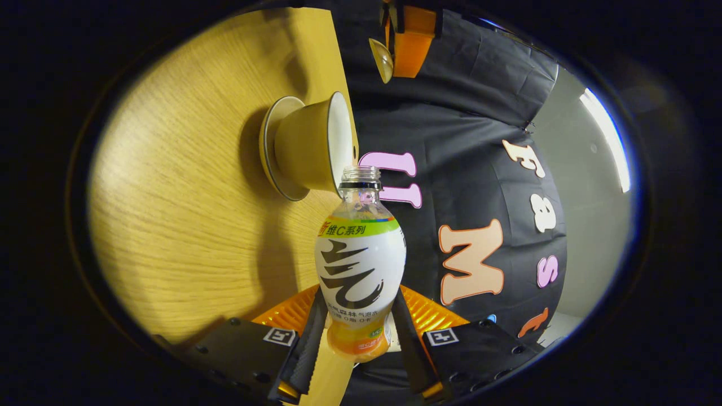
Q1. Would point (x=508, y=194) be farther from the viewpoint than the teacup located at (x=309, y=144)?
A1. Yes

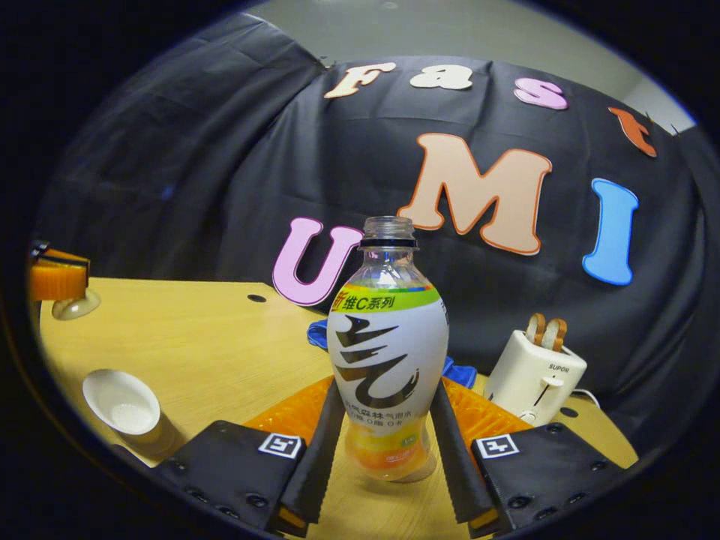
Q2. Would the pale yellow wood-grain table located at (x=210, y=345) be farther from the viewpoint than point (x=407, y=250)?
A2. Yes

